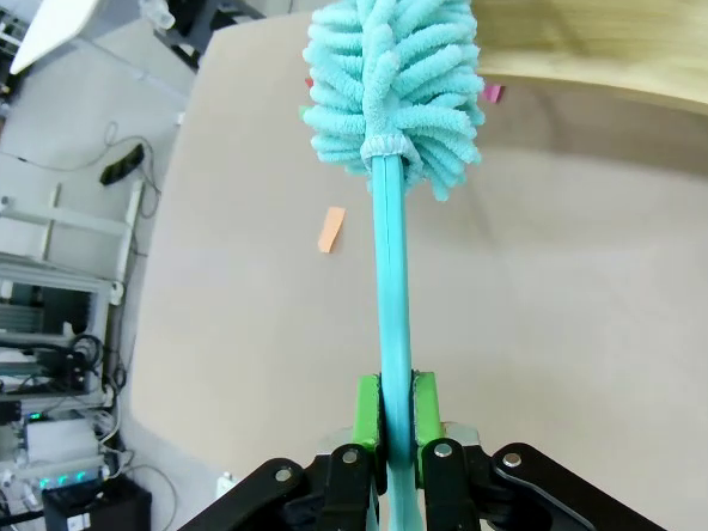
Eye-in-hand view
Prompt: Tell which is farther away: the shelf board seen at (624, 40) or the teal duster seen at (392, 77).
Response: shelf board

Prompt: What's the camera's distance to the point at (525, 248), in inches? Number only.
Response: 14.6

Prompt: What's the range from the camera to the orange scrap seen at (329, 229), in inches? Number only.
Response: 17.9

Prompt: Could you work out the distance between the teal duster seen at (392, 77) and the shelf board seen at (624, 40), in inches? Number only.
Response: 7.6

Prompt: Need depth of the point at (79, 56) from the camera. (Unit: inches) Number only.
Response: 101.0

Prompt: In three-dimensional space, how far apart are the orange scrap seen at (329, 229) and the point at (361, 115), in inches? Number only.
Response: 12.6

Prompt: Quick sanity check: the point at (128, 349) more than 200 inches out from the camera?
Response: no

